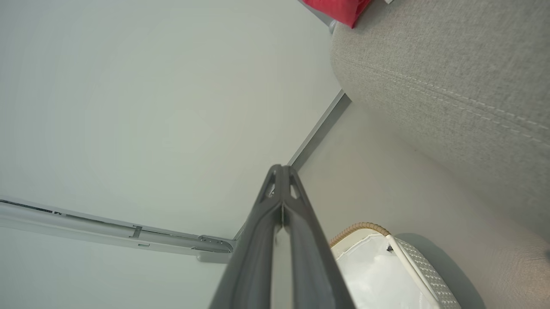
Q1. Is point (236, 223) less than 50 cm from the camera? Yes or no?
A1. no

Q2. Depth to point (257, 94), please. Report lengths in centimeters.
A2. 67.2

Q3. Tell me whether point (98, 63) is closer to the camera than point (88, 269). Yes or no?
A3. yes

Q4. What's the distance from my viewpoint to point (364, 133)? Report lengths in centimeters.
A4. 68.7

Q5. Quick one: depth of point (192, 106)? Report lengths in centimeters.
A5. 65.9

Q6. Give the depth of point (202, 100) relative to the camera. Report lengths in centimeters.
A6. 65.5

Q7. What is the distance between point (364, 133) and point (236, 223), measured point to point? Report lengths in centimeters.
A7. 69.4

